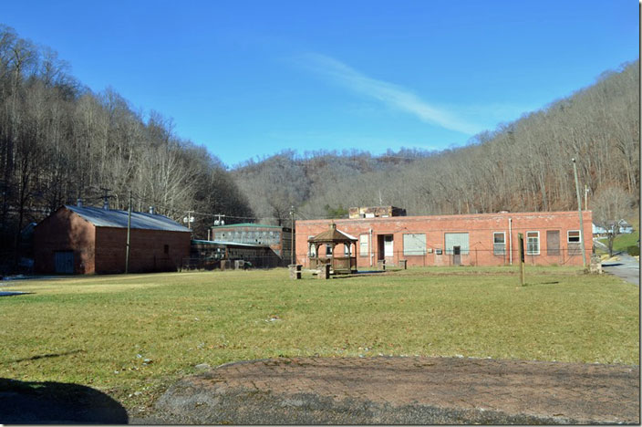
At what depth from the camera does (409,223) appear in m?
48.2

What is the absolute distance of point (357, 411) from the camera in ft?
16.7

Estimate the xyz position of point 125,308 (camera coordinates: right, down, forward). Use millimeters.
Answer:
(-5260, 2563, 13383)

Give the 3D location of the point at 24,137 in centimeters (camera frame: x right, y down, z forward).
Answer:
(-3480, -893, 5834)

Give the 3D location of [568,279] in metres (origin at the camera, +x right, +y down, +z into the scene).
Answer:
(11.57, 3.09, 23.25)

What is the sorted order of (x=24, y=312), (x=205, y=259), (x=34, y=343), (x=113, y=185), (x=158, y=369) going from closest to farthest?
(x=158, y=369) < (x=34, y=343) < (x=24, y=312) < (x=205, y=259) < (x=113, y=185)

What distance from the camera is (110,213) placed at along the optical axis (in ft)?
156

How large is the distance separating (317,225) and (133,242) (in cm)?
1795

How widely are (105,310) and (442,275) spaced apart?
2005 cm

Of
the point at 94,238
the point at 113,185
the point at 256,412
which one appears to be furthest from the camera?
the point at 113,185

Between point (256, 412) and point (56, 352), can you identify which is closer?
point (256, 412)

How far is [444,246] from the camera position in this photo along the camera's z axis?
46.7 metres

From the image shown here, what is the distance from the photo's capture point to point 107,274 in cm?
4219

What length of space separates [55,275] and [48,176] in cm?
2548

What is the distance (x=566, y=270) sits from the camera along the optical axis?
32500mm

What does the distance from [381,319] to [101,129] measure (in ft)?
241

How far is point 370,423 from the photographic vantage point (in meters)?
4.82

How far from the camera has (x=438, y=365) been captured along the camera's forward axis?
689 centimetres

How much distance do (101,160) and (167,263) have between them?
30.8 metres

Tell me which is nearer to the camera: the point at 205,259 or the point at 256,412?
the point at 256,412

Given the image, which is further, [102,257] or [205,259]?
[205,259]

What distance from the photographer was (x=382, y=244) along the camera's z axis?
4966cm

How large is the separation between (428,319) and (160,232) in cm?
4133
